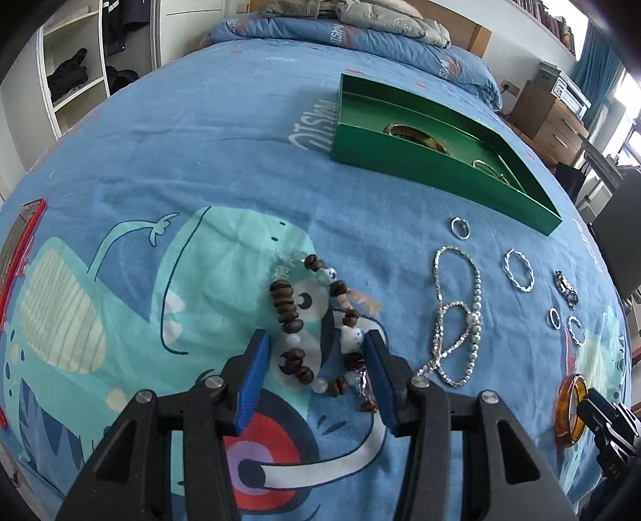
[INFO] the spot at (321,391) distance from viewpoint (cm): 10.8
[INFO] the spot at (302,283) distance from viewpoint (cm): 13.3
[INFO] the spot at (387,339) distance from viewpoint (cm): 12.7
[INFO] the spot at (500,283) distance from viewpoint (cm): 15.4
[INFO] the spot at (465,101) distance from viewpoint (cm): 59.8
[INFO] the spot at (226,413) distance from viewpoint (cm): 6.5
